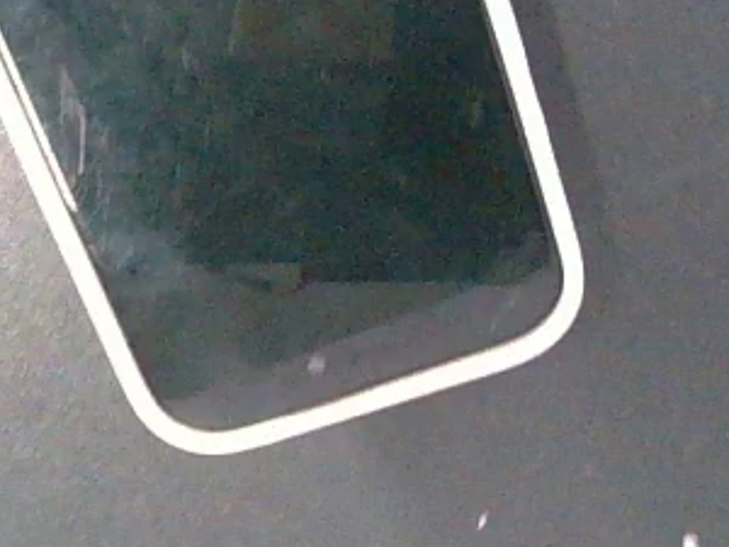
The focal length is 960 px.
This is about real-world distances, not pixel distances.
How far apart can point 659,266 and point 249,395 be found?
2.84 inches

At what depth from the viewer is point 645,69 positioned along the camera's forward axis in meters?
0.152

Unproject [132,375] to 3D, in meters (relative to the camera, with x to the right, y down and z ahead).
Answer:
(-0.038, 0.017, 0.154)

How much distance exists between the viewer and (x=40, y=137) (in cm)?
14.3

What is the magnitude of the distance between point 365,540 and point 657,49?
10.1 centimetres

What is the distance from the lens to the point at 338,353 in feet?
0.515

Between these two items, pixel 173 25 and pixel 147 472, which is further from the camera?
pixel 147 472

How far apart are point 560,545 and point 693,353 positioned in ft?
0.144

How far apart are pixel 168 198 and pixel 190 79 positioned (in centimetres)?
1.9

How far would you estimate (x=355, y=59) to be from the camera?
14.2 cm

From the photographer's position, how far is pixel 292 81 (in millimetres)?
142

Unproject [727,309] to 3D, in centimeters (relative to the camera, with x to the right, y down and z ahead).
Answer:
(6.2, 0.6, 16.8)

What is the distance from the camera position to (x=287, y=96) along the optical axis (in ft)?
0.469

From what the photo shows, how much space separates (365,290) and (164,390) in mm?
37

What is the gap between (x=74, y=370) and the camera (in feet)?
0.541

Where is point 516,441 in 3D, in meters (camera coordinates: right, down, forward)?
(0.027, 0.030, 0.175)

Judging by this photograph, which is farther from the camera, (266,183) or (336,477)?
(336,477)

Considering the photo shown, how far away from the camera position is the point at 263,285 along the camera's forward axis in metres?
0.152

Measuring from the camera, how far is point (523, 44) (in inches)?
5.88

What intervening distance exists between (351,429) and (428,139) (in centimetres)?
5.6

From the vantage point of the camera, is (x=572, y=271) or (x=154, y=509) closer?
(x=572, y=271)
